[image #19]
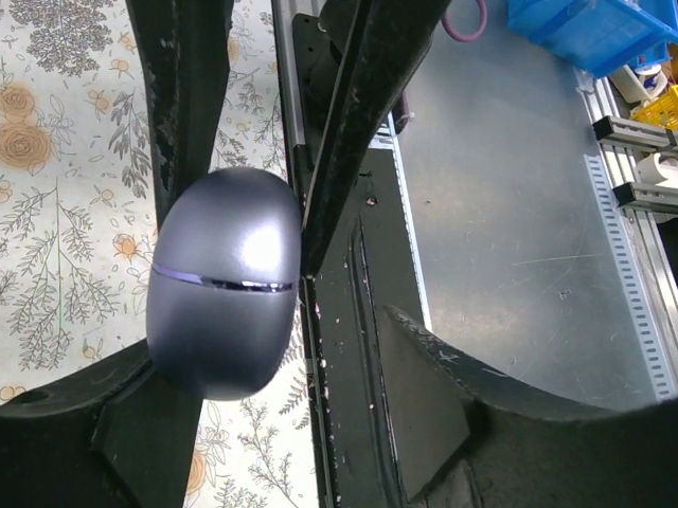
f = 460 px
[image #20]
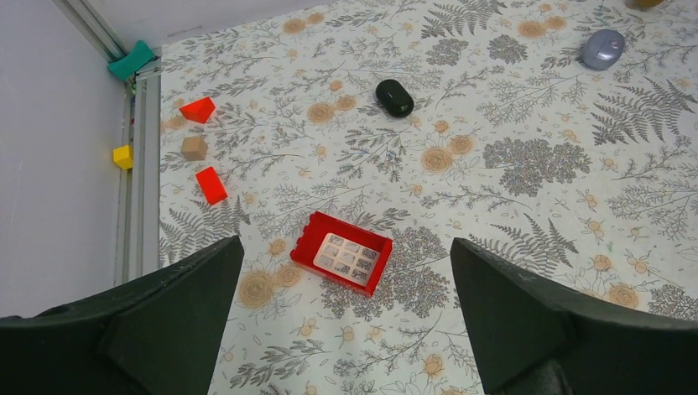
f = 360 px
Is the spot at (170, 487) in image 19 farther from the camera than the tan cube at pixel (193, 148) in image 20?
Nope.

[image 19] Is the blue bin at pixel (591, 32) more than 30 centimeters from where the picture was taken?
Yep.

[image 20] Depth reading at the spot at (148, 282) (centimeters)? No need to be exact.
About 9 centimeters.

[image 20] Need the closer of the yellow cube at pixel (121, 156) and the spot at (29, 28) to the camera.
The spot at (29, 28).

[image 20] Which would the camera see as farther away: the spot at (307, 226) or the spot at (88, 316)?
The spot at (307, 226).

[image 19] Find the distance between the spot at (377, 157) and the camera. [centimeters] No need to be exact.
About 52 centimeters.

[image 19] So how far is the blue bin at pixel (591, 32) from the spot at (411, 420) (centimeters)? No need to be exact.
About 78 centimeters.

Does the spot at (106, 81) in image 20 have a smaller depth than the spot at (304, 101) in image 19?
Nope.

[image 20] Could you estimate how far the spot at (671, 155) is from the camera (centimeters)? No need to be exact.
About 45 centimeters.

